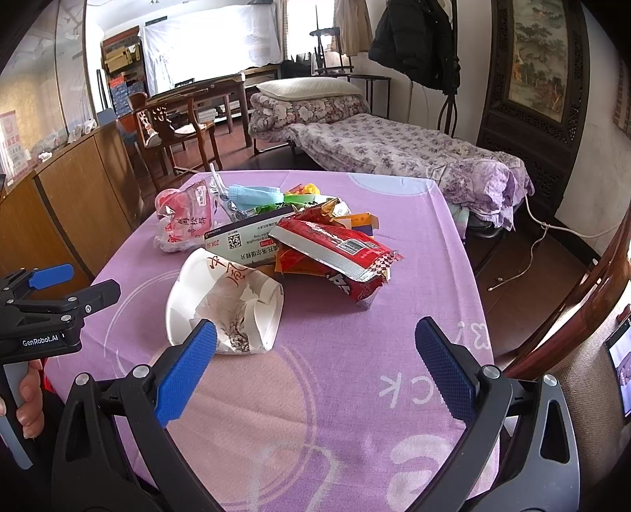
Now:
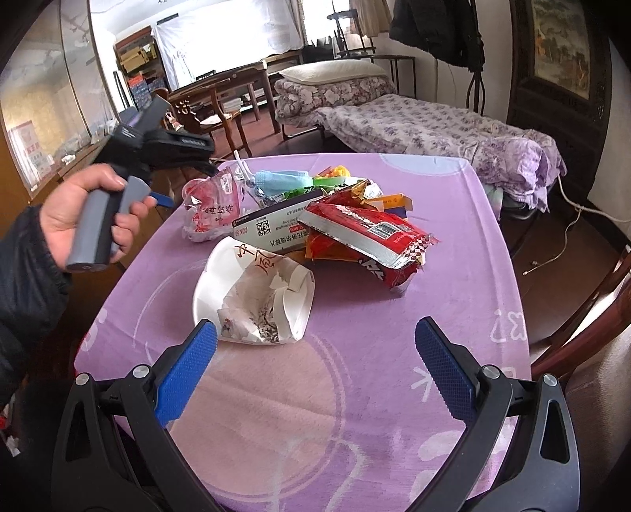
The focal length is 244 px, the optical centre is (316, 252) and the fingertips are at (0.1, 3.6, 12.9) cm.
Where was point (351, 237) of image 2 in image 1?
[320, 252]
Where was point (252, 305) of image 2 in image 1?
[223, 315]
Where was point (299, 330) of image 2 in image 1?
[269, 341]
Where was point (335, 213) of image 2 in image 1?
[305, 229]
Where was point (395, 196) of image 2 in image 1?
[362, 214]
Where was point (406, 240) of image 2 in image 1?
[372, 255]
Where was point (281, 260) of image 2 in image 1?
[252, 272]
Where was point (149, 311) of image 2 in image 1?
[119, 320]
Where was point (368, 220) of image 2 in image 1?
[336, 237]
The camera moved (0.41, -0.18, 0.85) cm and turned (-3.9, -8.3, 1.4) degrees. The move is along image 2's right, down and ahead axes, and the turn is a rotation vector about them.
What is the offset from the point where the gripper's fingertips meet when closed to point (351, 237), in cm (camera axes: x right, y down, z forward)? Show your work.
Match in image 1: (320, 252)
Lens distortion: small
Corrected for the turn = (320, 252) rotated by (3.9, 8.3, -1.4) degrees = (356, 235)
Disparity in x = 356 - 351 = 5 px, too small to triangulate
Depth by eye ≈ 14.6 cm
Right of the camera = (x - centre x) × depth / focal length = (351 - 316) × 14.6 / 244 = 2.1 cm
Down from the camera = (y - centre y) × depth / focal length = (237 - 252) × 14.6 / 244 = -0.9 cm
Offset = (right, down, depth) - fingertips = (2.1, -0.9, 14.6) - (0.1, 3.6, 12.9) = (2.0, -4.5, 1.7) cm
Between the fingers? no
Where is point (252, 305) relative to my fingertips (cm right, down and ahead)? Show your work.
Match in image 1: (223, 315)
Lens distortion: too large to triangulate
Depth by eye ≈ 18.2 cm
Right of the camera ≈ -5.0 cm
Down from the camera ≈ 4.1 cm
Offset = (right, down, depth) - fingertips = (-5.0, 4.1, 18.2) - (0.1, 3.6, 12.9) = (-5.1, 0.5, 5.3) cm
Between the fingers? no
